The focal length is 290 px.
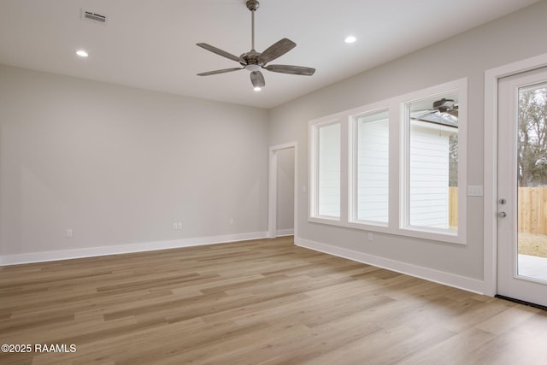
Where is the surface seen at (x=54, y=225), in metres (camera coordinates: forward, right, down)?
(4.91, -3.65, 0.71)

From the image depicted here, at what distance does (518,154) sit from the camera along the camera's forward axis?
3.12 m

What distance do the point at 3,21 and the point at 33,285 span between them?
10.2 ft

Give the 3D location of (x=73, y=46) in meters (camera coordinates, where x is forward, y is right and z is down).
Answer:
(3.95, -2.67, -1.82)

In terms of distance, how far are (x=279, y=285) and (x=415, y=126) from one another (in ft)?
9.54

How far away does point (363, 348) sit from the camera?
2.21m

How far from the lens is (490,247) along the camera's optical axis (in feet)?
10.6

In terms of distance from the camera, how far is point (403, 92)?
13.7ft

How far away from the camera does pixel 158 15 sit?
3.23 m

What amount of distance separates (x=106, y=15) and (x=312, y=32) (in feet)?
7.64

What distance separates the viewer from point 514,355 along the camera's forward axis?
212 centimetres

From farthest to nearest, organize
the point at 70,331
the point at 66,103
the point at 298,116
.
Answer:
1. the point at 298,116
2. the point at 66,103
3. the point at 70,331

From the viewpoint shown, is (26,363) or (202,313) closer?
(26,363)

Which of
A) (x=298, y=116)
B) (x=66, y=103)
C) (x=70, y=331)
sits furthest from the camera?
(x=298, y=116)

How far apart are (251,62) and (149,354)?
2.71 metres

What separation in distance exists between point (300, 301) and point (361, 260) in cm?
193

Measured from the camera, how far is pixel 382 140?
4.65 m

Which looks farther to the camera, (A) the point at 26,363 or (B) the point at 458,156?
(B) the point at 458,156

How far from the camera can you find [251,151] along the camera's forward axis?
6.94 m

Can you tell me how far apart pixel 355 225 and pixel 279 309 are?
7.87 ft

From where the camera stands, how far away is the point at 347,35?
361 centimetres

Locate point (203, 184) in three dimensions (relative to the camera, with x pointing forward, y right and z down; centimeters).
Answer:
(631, -149, 4)

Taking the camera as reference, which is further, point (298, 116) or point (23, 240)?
point (298, 116)
